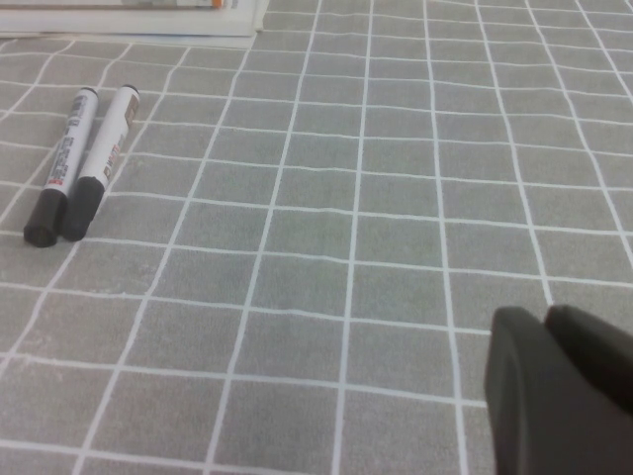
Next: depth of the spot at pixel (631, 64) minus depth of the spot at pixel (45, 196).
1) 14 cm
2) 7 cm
1

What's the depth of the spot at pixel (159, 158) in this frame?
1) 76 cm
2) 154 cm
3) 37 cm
3

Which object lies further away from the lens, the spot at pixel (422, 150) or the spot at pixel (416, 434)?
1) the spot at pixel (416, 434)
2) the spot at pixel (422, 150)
2

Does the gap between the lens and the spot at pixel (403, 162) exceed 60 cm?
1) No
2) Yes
1

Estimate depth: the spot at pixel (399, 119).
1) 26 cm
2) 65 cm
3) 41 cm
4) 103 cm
3

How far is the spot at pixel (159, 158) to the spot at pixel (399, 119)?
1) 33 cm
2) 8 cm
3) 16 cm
3

